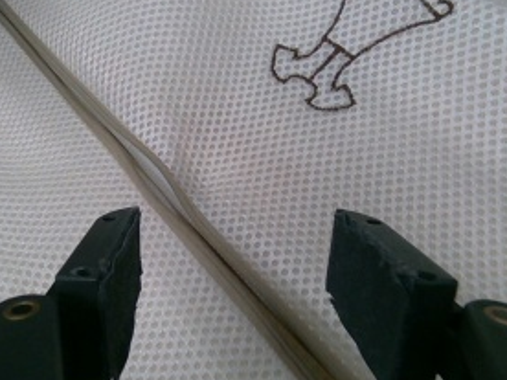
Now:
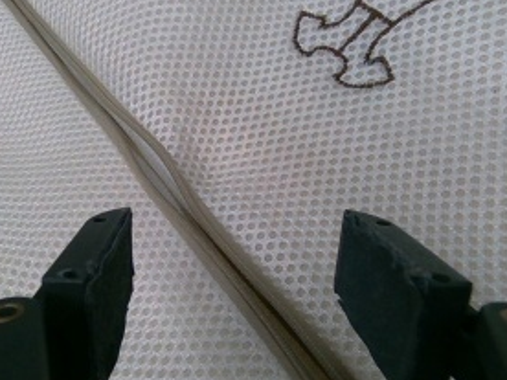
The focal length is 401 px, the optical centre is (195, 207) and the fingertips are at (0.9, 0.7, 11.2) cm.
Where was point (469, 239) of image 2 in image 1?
[429, 245]
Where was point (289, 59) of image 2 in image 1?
[268, 85]
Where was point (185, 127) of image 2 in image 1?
[179, 143]
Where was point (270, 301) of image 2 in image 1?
[267, 300]
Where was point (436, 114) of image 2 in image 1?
[390, 134]
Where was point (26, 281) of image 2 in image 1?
[40, 281]
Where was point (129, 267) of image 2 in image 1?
[138, 266]
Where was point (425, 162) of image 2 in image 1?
[382, 173]
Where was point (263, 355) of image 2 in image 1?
[262, 348]
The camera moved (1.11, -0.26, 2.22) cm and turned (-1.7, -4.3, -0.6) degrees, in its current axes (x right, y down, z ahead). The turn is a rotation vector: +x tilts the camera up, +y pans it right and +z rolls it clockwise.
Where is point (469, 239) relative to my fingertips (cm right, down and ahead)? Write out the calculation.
In image 1: (429, 245)
Lens distortion: small
Corrected for the turn = (429, 245) rotated by (1.7, 4.3, 0.6) degrees = (470, 237)
Parallax in y = 237 - 239 = -2 px, too small to triangulate
Depth: about 12.3 cm
Right of the camera = (x - centre x) * depth / focal length = (469 - 195) * 12.3 / 401 = 8.4 cm
Down from the camera = (y - centre y) * depth / focal length = (239 - 207) * 12.3 / 401 = 1.0 cm
From the fingertips = (right, down, depth) - fingertips = (8.4, 1.0, 12.3) - (0.9, 0.7, 11.2) = (7.5, 0.3, 1.1) cm
Between the fingers? no
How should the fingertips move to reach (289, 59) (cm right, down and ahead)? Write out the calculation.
In image 1: (268, 85)
Lens distortion: small
Corrected for the turn = (268, 85) rotated by (1.7, 4.3, 0.6) degrees = (302, 71)
Parallax in x = 302 - 289 = 13 px
Pixels from centre = 302 - 195 = 107 px
Depth = (focal length * move right - pixels from centre * move ahead) / parallax = (401 * 1.11 - 107 * 2.22) / 13 = (445.11 - 237.54) / 13 = 207.57 / 13 = 16.0 cm
Right of the camera = (x - centre x) * depth / focal length = (289 - 195) * 16.0 / 401 = 3.8 cm
Down from the camera = (y - centre y) * depth / focal length = (59 - 207) * 16.0 / 401 = -5.9 cm
From the fingertips = (right, down, depth) - fingertips = (3.8, -5.9, 16.0) - (0.9, 0.7, 11.2) = (2.9, -6.6, 4.8) cm
Between the fingers? no
